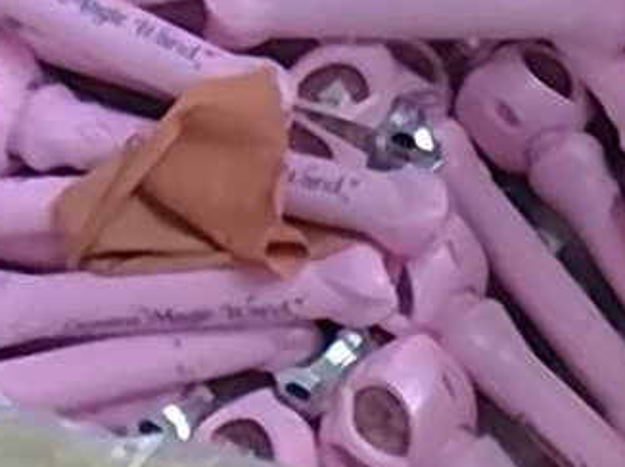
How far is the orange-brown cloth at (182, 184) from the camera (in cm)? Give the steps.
Edge pixels: (55, 236), (350, 238)
True size ≈ 17.0 cm
Size in pixels = √((350 − 55)² + (238 − 236)²) = 295 px
Focal length ≈ 1380 px
Distance from the camera = focal length × true size ÷ size in pixels = 1380 × 17.0 ÷ 295 = 79.5 cm
